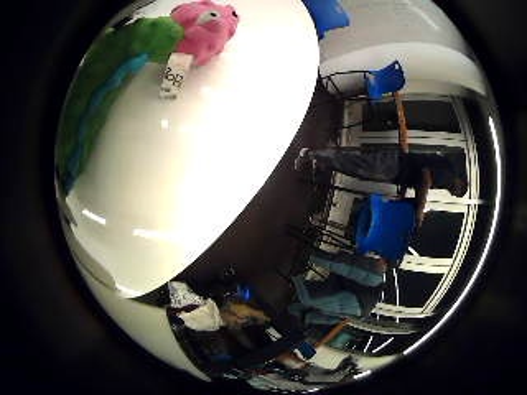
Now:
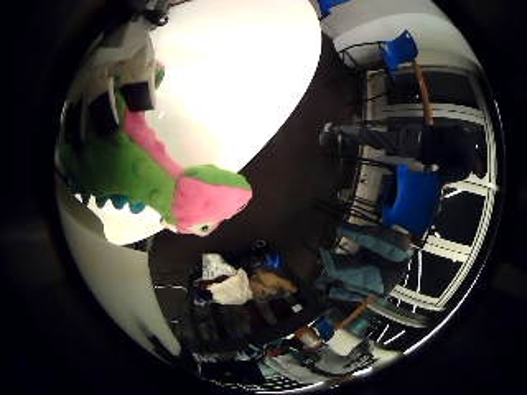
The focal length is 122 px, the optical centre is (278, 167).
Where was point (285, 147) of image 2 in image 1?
hidden
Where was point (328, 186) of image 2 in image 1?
[301, 212]
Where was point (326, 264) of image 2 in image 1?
[300, 292]
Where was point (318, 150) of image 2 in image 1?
[292, 176]
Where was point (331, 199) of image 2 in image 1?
[304, 226]
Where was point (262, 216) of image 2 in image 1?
[231, 244]
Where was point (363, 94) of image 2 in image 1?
[339, 122]
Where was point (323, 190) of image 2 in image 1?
[296, 215]
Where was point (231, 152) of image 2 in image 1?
[182, 237]
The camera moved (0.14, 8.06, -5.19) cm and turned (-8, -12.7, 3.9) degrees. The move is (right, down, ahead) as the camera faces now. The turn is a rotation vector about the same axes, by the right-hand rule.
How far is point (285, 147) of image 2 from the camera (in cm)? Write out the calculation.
Same point in image 1: hidden, so can't triangulate
Depth ≈ 110.1 cm
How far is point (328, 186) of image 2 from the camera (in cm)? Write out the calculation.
Same point in image 1: (301, 212)
Lens distortion: small
With the camera's turn undone = (301, 212) rotated by (8, 12.7, -3.9) degrees = (332, 193)
Parallax in y = 193 − 186 = 7 px, too small to triangulate
Depth ≈ 149.9 cm
